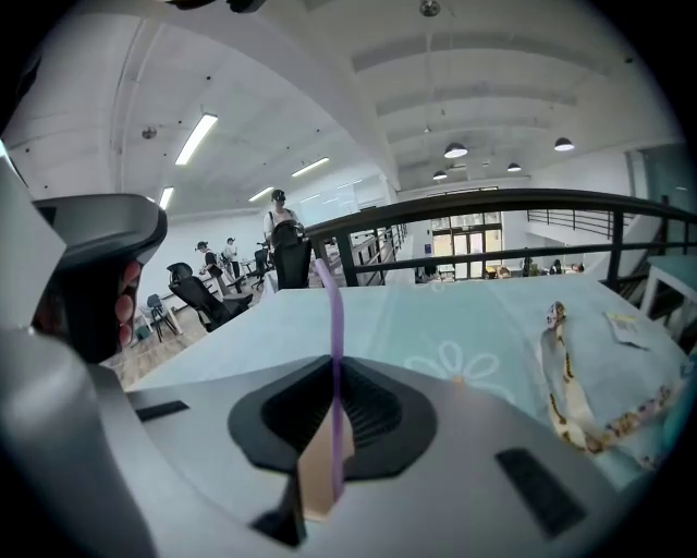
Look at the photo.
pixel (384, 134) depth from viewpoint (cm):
350
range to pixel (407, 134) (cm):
355
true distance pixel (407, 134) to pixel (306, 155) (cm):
299
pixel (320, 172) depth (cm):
469
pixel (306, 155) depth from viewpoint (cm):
421
